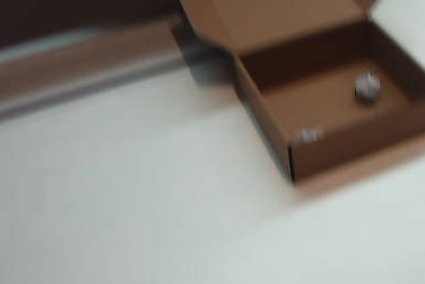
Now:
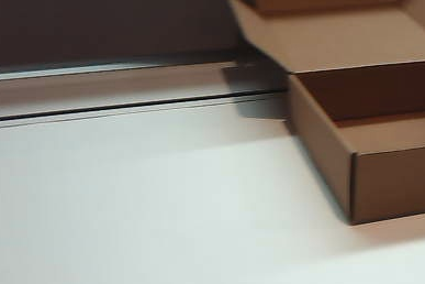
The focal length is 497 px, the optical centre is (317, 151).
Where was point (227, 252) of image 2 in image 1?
[213, 216]
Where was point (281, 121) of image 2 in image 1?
[230, 86]
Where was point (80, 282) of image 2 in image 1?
[122, 253]
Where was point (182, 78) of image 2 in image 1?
[137, 44]
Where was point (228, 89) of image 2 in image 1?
[180, 53]
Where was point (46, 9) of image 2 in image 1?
[3, 2]
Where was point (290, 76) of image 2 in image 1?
[234, 56]
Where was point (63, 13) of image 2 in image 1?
[18, 3]
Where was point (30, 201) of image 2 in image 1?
[61, 194]
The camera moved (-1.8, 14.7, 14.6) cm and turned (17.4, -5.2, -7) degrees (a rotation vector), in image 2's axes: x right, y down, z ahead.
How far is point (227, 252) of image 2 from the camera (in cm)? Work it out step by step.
Same point in image 1: (213, 216)
Lens distortion: small
With the camera's turn undone = (213, 216) rotated by (-17.4, 5.2, 7) degrees = (235, 366)
Parallax in y = 366 - 252 = 114 px
Pixels from centre = 366 - 151 = 215 px
Depth = (focal length * move down - pixels from centre * move ahead) / parallax = (497 * 14.7 - 215 * 14.6) / 114 = (7305.9 - 3139) / 114 = 4166.9 / 114 = 36.6 cm
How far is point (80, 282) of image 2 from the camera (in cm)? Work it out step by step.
Same point in image 1: (122, 253)
Lens distortion: small
With the camera's turn undone = (122, 253) rotated by (-17.4, 5.2, 7) degrees = (133, 394)
Parallax in y = 394 - 282 = 112 px
Pixels from centre = 394 - 151 = 243 px
Depth = (focal length * move down - pixels from centre * move ahead) / parallax = (497 * 14.7 - 243 * 14.6) / 112 = (7305.9 - 3547.8) / 112 = 3758.1 / 112 = 33.6 cm
